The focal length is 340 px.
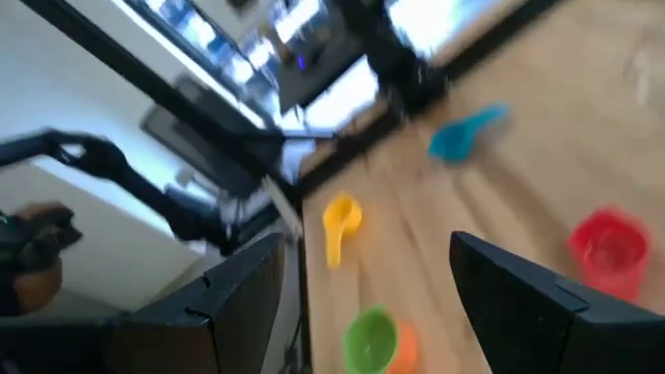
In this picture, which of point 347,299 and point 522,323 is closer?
point 522,323

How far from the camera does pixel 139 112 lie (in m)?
2.273

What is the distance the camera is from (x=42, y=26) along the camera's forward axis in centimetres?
191.3

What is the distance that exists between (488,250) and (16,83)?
2.854 meters

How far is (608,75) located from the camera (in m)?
0.462

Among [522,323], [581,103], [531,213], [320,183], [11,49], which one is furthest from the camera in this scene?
[11,49]

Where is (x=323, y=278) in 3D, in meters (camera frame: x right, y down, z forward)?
(-0.028, 0.164, 0.608)

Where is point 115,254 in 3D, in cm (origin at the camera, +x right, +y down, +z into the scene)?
(-193.0, 57.0, 288.5)

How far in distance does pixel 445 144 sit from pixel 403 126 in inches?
6.62

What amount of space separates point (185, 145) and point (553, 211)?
7.165ft

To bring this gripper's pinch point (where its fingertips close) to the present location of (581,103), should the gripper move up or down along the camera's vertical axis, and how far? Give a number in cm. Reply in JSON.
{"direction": "up", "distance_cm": 13.6}

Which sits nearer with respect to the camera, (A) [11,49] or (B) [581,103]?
(B) [581,103]

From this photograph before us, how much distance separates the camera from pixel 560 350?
0.061 metres

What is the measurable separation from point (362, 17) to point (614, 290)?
537mm

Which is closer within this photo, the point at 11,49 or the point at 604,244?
the point at 604,244

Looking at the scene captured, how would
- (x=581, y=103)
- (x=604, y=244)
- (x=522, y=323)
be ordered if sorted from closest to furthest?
(x=522, y=323), (x=604, y=244), (x=581, y=103)

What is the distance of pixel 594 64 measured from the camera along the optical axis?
1.590ft

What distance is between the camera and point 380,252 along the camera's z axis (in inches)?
21.78

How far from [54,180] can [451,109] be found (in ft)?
9.797

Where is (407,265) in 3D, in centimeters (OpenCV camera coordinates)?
(10.3, 11.6, 50.3)

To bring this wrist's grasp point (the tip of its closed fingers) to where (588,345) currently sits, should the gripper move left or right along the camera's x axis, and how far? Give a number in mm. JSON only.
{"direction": "right", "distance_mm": 30}

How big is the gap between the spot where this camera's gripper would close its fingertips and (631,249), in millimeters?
348

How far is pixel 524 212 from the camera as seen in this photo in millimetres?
430

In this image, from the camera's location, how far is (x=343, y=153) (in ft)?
2.572

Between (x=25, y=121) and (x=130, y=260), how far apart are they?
4.445 ft

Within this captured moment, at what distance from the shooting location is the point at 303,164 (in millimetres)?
885

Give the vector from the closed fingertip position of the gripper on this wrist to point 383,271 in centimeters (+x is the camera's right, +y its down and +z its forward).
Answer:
(6.0, 11.2, 41.8)
